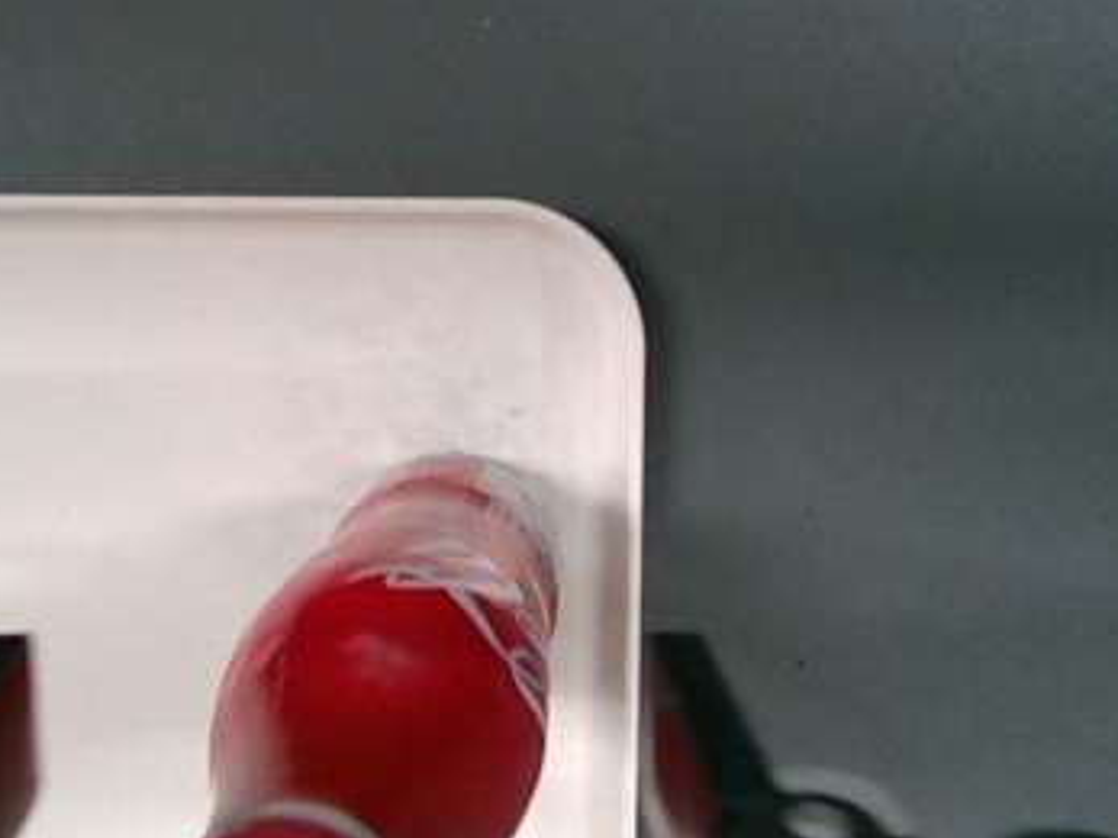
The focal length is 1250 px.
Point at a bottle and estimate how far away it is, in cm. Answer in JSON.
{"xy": [375, 746], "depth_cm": 17.0}
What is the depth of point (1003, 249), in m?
0.292
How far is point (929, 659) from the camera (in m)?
0.293
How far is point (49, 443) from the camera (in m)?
0.316
